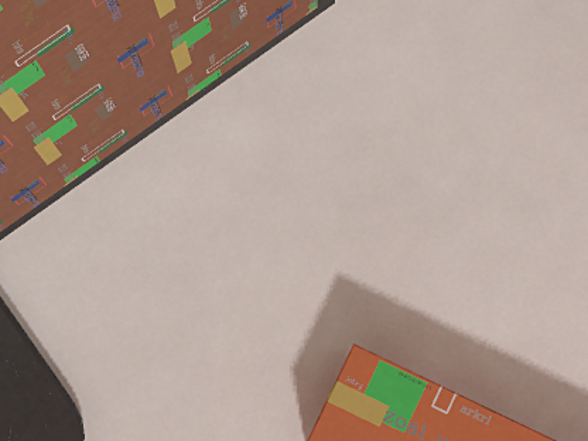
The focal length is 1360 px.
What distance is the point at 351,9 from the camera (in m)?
0.621

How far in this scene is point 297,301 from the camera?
59.5 centimetres

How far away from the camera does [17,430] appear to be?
0.575 meters

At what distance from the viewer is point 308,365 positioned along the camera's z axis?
589 mm

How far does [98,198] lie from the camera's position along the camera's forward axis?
0.605m

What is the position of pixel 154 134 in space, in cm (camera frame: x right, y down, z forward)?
(-6.3, -3.8, 61.1)

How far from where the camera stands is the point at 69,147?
47.9 centimetres

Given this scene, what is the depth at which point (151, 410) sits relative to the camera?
0.586 m

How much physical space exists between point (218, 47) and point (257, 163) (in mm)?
123

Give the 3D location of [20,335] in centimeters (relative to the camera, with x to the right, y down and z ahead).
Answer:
(-11.8, 5.0, 58.3)

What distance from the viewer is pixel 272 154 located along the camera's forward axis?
608 mm

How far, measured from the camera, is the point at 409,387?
0.549 m

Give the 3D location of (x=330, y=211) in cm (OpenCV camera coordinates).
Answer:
(1.6, -0.4, 60.2)
